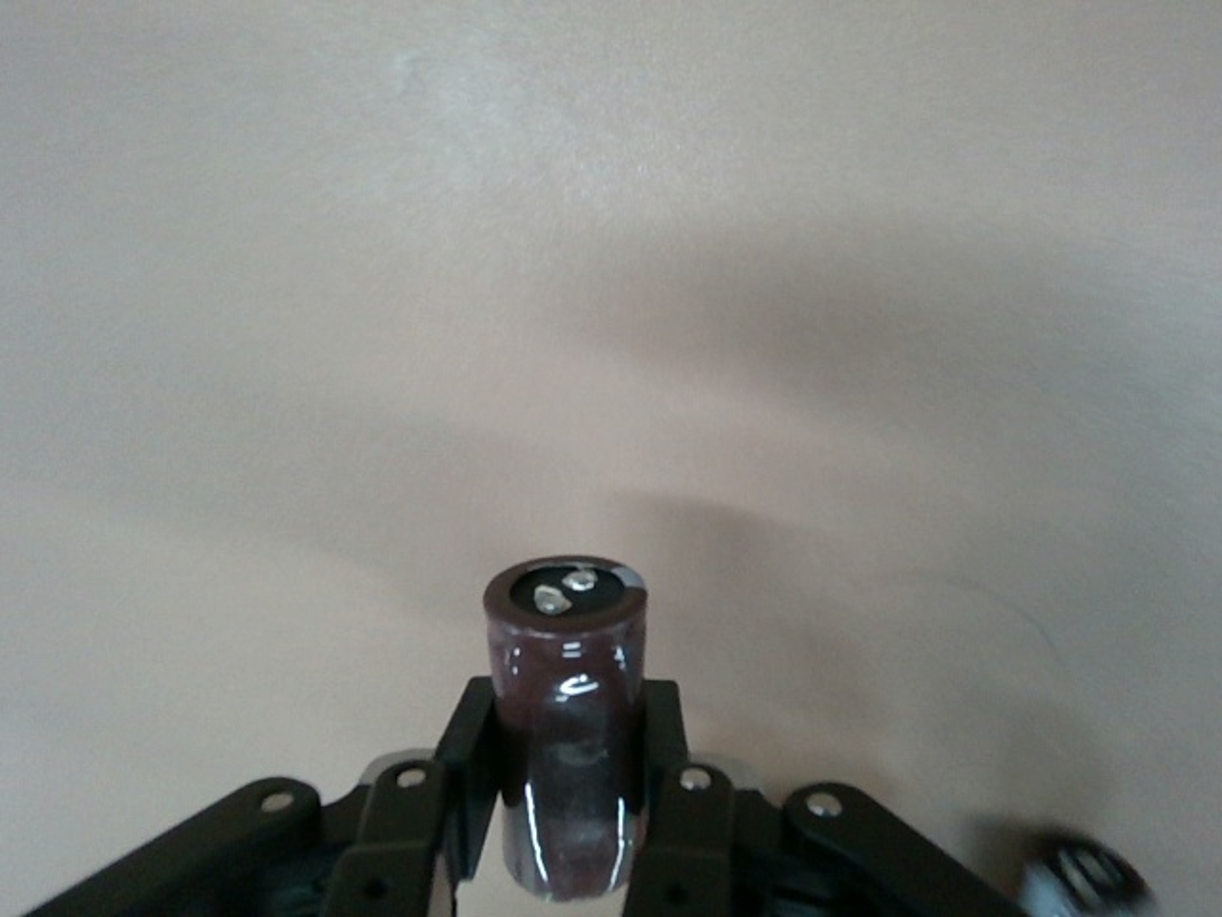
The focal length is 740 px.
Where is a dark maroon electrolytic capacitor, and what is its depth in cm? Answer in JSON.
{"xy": [564, 726], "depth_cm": 12.8}
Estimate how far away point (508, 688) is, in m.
0.13
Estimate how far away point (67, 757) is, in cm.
26.3
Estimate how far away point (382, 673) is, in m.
0.23
